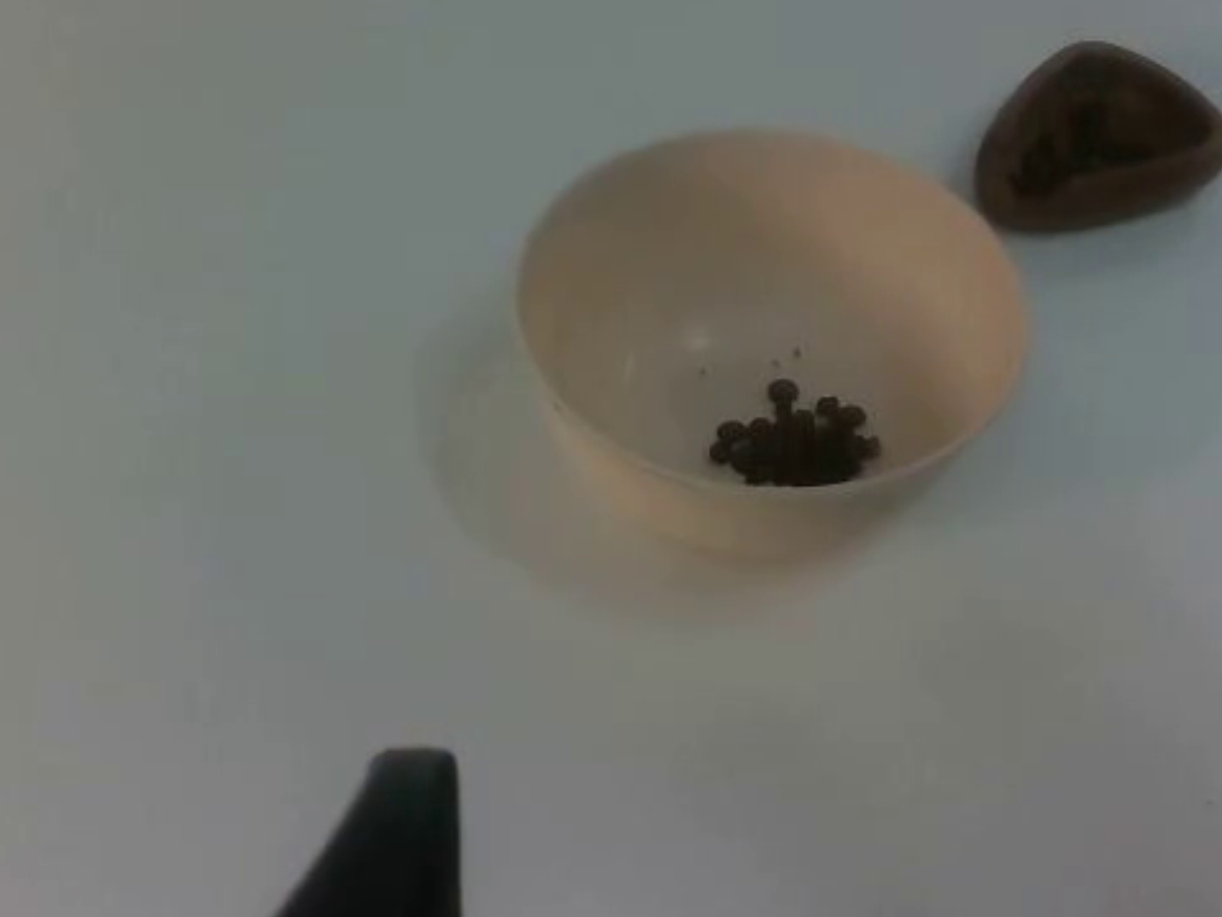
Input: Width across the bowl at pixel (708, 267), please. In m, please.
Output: 0.143 meters.
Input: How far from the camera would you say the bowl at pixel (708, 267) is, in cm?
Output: 51.8 centimeters.
